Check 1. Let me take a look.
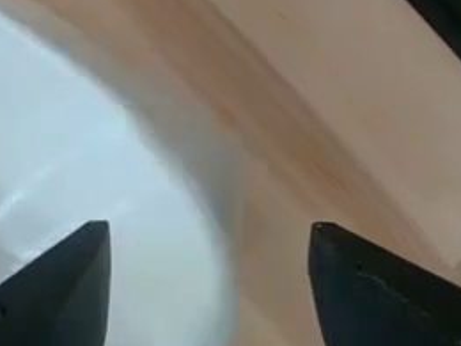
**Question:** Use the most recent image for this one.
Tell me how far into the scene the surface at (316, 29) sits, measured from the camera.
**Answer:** approximately 0.261 m

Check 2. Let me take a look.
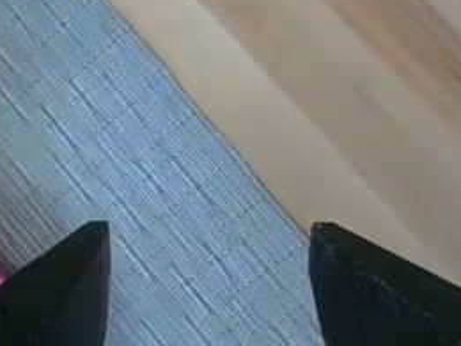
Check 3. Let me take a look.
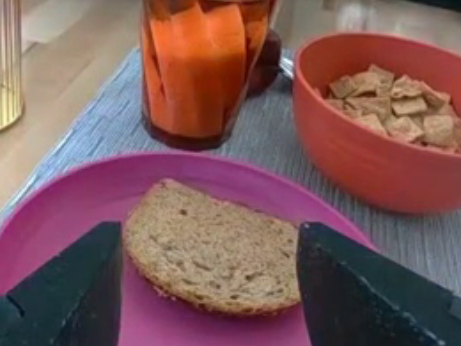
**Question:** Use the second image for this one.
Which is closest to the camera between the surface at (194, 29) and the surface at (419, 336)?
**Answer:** the surface at (419, 336)

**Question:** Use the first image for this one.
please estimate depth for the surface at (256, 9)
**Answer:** approximately 0.259 m

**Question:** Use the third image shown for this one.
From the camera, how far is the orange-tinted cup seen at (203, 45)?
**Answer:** approximately 0.331 m

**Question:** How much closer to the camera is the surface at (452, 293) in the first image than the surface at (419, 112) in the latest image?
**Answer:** 0.308 m

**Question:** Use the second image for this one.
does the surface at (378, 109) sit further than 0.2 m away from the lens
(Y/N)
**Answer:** Y

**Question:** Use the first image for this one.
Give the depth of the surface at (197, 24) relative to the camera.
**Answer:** approximately 0.258 m

